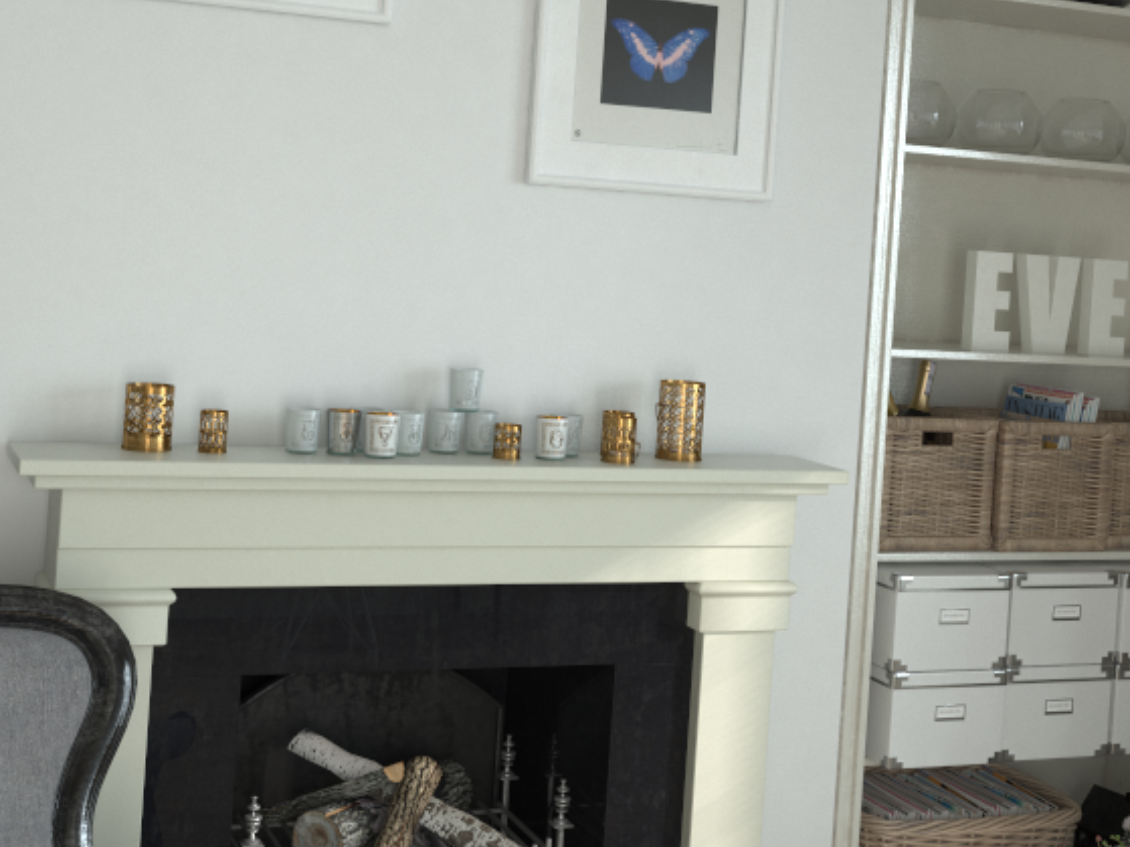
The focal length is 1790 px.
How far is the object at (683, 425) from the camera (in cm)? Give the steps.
Opposite edges: (681, 379), (676, 461)
True size: about 14.8 cm
Size in the image = sqrt((681 - 676)^2 + (461 - 379)^2) = 82 px
Depth = focal length * true size / size in the image = 1790 * 14.8 / 82 = 323.1 cm
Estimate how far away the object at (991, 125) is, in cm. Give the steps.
Opposite edges: (956, 120), (1040, 120)
True size: about 17.8 cm
Size in the image = 1040 - 956 = 84 px
Depth = focal length * true size / size in the image = 1790 * 17.8 / 84 = 379.3 cm
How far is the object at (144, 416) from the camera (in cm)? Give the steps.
Opposite edges: (147, 382), (147, 452)
True size: about 11.3 cm
Size in the image = 452 - 382 = 70 px
Depth = focal length * true size / size in the image = 1790 * 11.3 / 70 = 289.0 cm
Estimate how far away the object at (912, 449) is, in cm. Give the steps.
Opposite edges: (921, 360), (915, 541)
True size: about 38.9 cm
Size in the image = sqrt((921 - 915)^2 + (541 - 360)^2) = 181 px
Depth = focal length * true size / size in the image = 1790 * 38.9 / 181 = 384.7 cm
